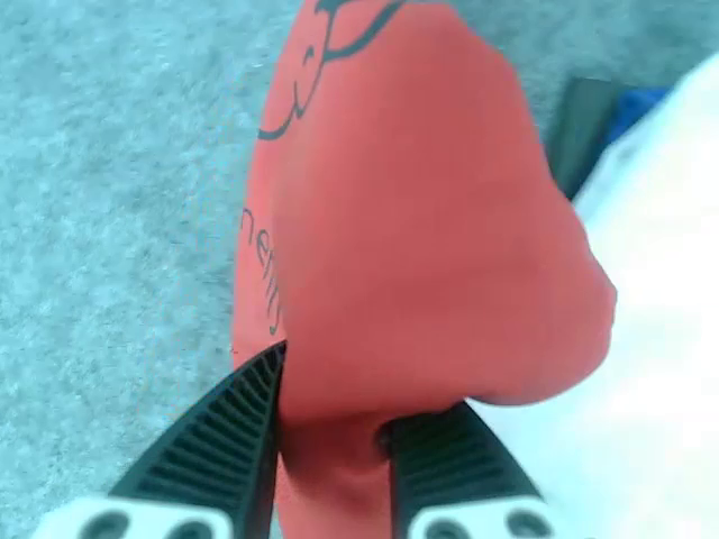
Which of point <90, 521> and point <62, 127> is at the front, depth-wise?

Point <90, 521>

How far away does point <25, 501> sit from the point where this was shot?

266 mm

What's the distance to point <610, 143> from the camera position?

203 mm

